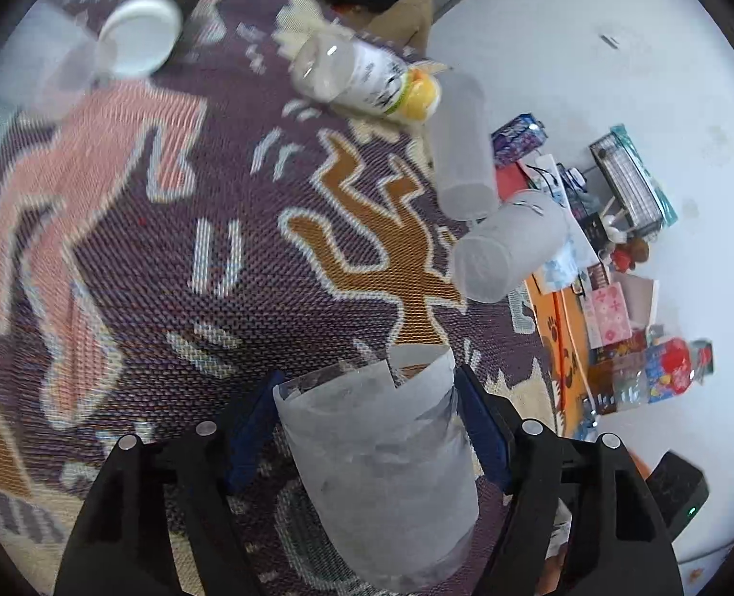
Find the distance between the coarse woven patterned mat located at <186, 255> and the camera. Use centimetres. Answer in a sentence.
From the lens, the coarse woven patterned mat located at <186, 255> is about 11.8 centimeters away.
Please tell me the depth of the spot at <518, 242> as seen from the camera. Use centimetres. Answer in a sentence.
Along the camera's viewing axis, the spot at <518, 242> is 21.0 centimeters out.
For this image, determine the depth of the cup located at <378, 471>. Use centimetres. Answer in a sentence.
In this image, the depth of the cup located at <378, 471> is roughly 9.0 centimeters.
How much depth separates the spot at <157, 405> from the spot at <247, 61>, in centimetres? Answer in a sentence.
In this image, the spot at <247, 61> is behind the spot at <157, 405> by roughly 8.4 centimeters.
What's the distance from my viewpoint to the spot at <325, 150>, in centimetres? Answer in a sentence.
The spot at <325, 150> is at a depth of 19.4 centimeters.
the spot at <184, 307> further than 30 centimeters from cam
No
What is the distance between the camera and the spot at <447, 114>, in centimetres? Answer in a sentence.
Measured from the camera, the spot at <447, 114> is 25.2 centimeters away.
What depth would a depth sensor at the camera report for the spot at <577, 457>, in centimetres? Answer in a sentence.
The distance from the camera to the spot at <577, 457> is 6.2 centimeters.
